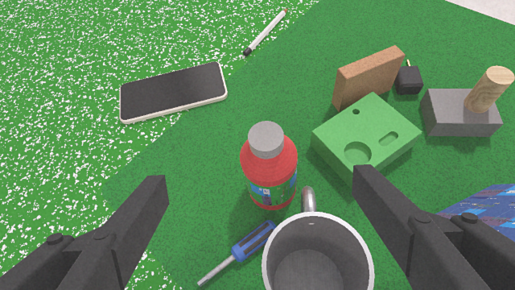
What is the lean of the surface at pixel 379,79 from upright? 0 deg
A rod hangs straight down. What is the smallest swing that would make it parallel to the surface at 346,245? 0 deg
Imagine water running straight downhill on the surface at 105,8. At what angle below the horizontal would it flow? 0 deg
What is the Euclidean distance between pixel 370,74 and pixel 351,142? 3 in
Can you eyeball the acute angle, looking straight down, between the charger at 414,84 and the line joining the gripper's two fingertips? 86 deg
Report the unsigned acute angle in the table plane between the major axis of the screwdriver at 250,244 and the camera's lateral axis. 37 deg
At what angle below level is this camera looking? 59 deg
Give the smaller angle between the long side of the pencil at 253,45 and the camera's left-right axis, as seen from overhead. 56 deg
